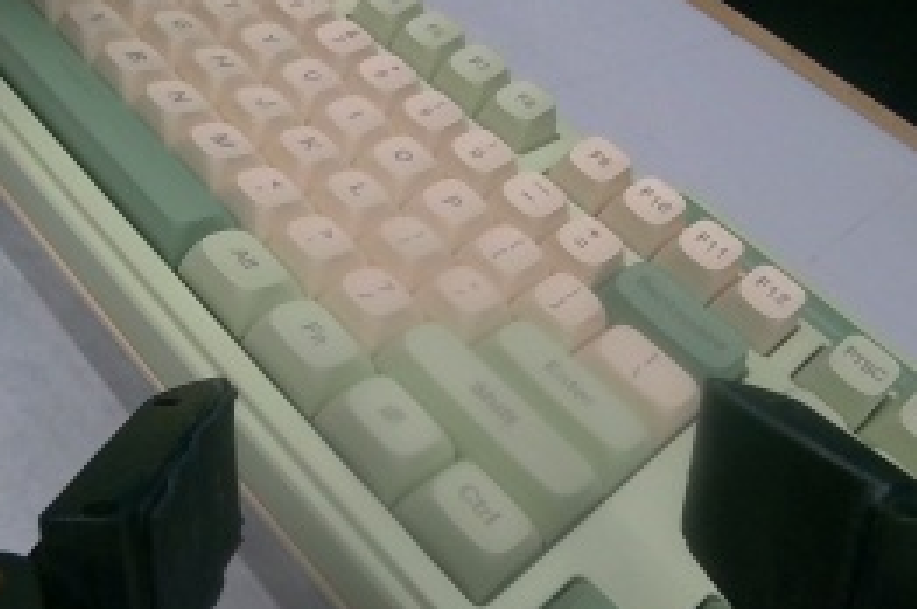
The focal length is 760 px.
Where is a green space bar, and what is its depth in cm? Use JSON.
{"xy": [152, 183], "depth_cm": 16.5}
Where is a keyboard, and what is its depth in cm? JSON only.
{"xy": [337, 218], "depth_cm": 17.7}
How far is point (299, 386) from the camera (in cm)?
14.7
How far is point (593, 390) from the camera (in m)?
0.159
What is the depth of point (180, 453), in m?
0.080
